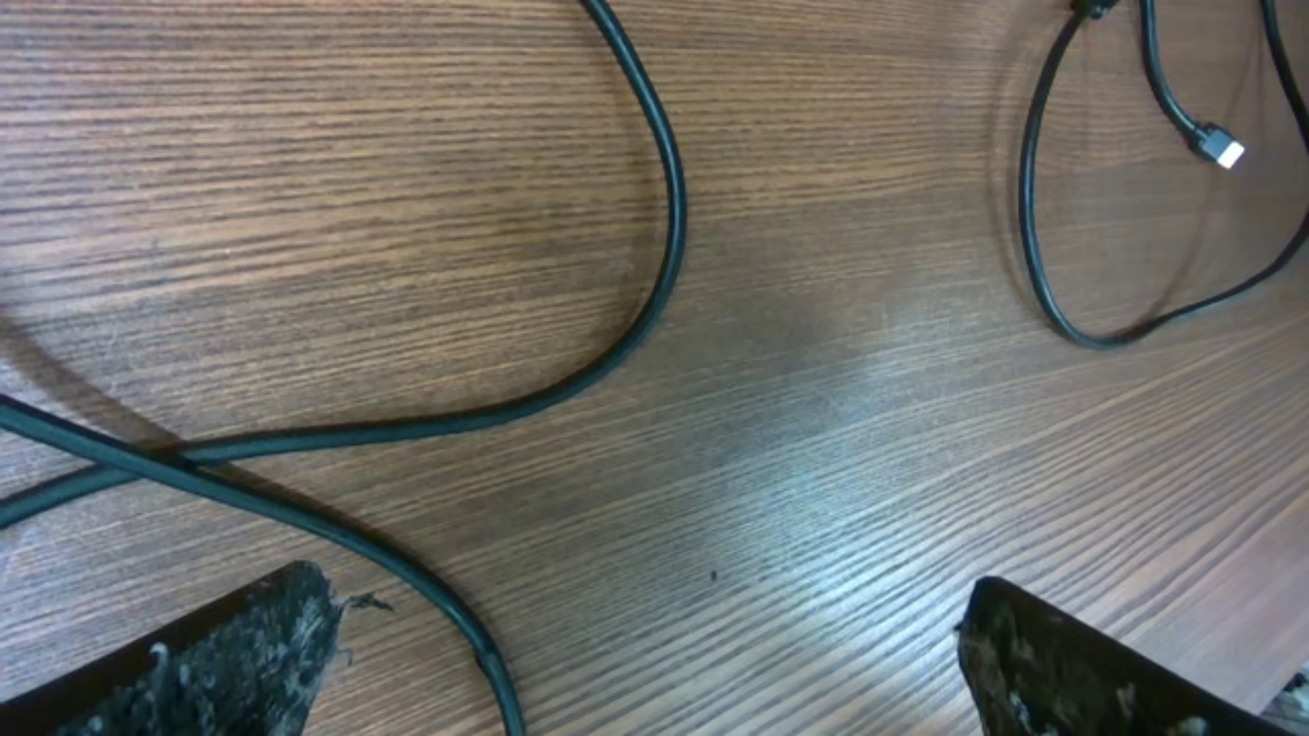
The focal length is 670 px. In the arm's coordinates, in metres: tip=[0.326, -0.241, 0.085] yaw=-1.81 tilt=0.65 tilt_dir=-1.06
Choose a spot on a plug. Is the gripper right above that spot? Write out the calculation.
Plug: at (1215, 144)
Going straight down, the gripper lands at: (476, 483)
Error right in the image ≈ 0.408 m
Error up in the image ≈ 0.155 m
Image right, in the arm's axes = (cos(yaw), sin(yaw)) = (cos(-1.81), sin(-1.81)) = (-0.237, -0.972)
Image up, in the arm's axes = (-sin(yaw), cos(yaw)) = (0.972, -0.237)
Move = error right × image right + error up × image up = 0.408 × (-0.237, -0.972) + 0.155 × (0.972, -0.237) = (0.054, -0.433) m
Goal = tip + move = (0.326, -0.241) + (0.054, -0.433) = (0.380, -0.674) m
Distance to move = √(0.054² + (-0.433)²) = 0.436 m
Lined up (within 0.02 m)? 0.436 ≥ 0.02, so no
